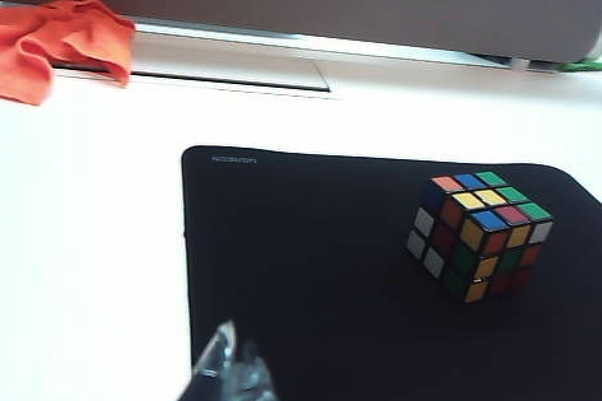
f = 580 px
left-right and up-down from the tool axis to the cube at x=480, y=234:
right 119mm, down 136mm
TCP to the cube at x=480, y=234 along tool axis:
203mm
